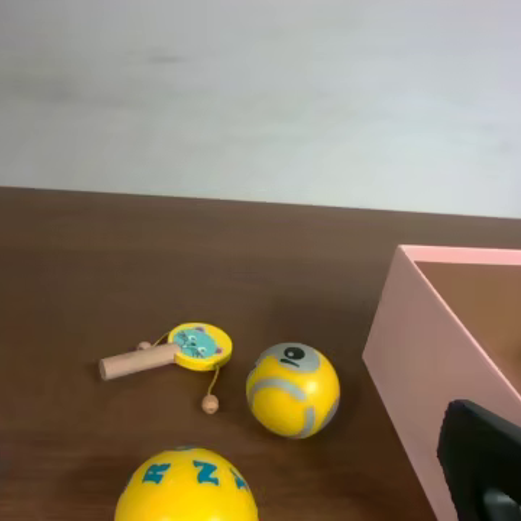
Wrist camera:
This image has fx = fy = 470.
The width across the lettered ball located at (x=293, y=384) works out to 5 cm.
Between the wooden stick and the lettered ball located at (x=293, y=384), the one that comes first in depth is the lettered ball.
The direct distance between the lettered ball located at (x=293, y=384) and the wooden stick located at (x=125, y=363) works out to 12 cm.
